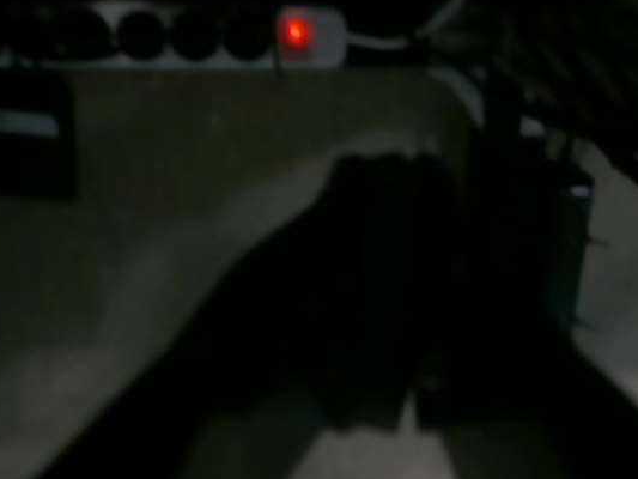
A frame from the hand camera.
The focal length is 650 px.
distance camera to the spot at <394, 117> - 67.9 cm
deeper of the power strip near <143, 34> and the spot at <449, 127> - The spot at <449, 127>
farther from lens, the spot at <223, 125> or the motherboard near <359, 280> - Not in this picture
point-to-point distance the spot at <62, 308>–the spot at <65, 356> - 6.3 cm
